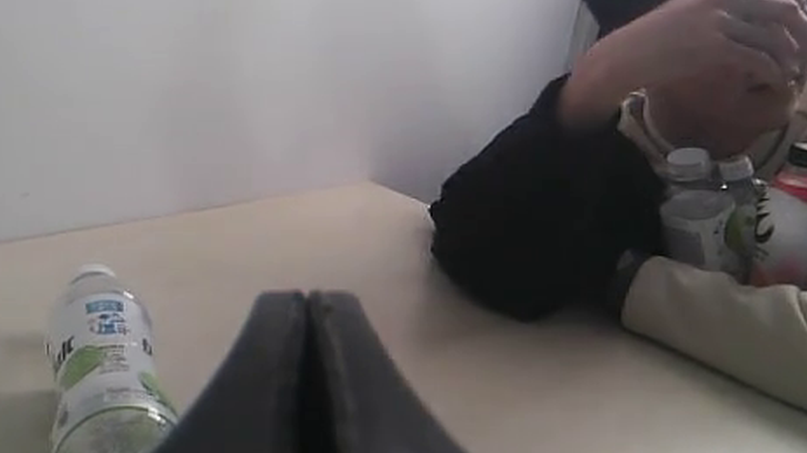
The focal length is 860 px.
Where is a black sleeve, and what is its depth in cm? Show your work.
Position in the image: (539, 216)
Edge pixels: (471, 293), (632, 142)
Apparent size = sqrt((632 - 471)^2 + (293 - 142)^2) = 221 px
Physical size: about 21.0 cm
Distance = focal length * physical size / apparent size = 860 * 21.0 / 221 = 81.7 cm
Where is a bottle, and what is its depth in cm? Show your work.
Position in the image: (117, 415)
Edge pixels: (57, 390), (158, 387)
Apparent size = sqrt((158 - 57)^2 + (390 - 387)^2) = 101 px
Physical size: about 5.5 cm
Distance = focal length * physical size / apparent size = 860 * 5.5 / 101 = 46.8 cm
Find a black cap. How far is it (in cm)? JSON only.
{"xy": [806, 155], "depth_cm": 78.9}
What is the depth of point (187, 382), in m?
0.62
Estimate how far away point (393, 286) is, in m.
0.85
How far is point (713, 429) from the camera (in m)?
0.67
